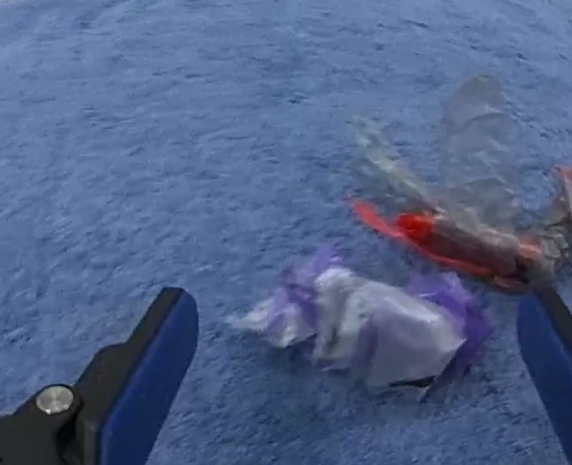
The depth gap between point (472,429) and the farther blue rug near (25,174) is 2.6 inches.
Of the purple wrapper near (366,328) and point (118,284), the more remote from the camera is point (118,284).
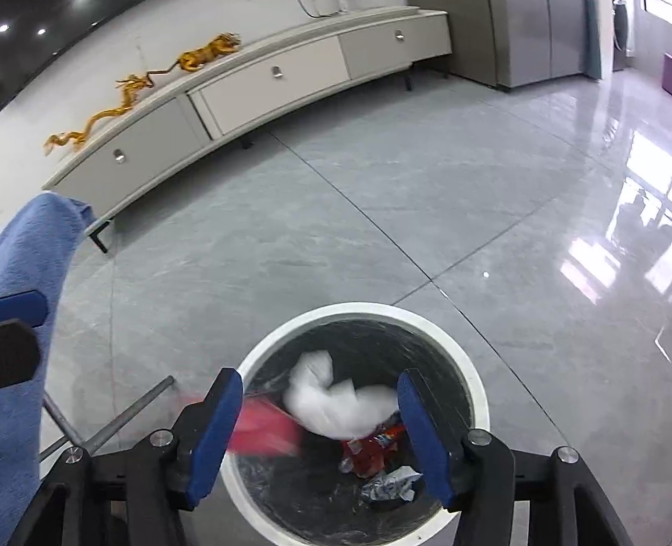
Of point (564,213) and point (69,272), the more remote from the camera is point (69,272).
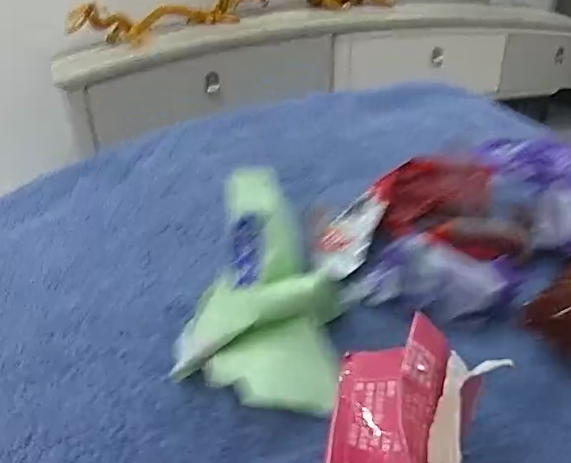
Of the green wrapper near (261,297) and the white sideboard near (310,59), the more remote from the camera is the white sideboard.
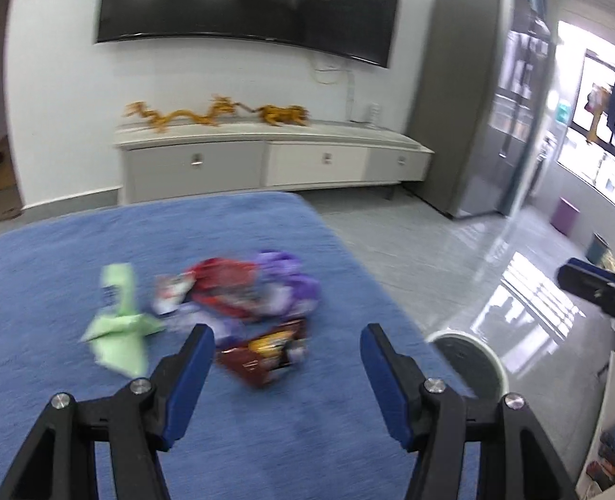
Of the green wrapper near (119,316) and point (321,34), the more remote from the camera is point (321,34).
